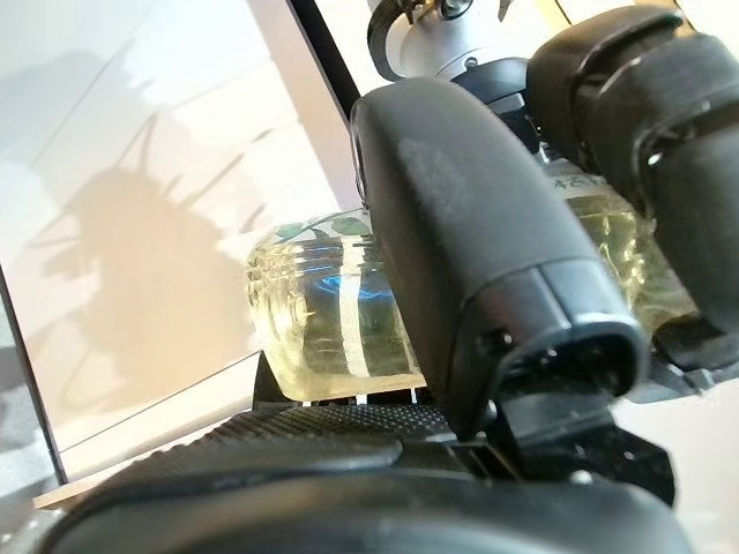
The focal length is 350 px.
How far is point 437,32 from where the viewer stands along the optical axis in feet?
0.471

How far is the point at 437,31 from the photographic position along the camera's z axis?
144 millimetres

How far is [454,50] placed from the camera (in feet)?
0.463

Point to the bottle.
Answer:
(336,313)

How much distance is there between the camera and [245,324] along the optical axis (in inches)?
15.82
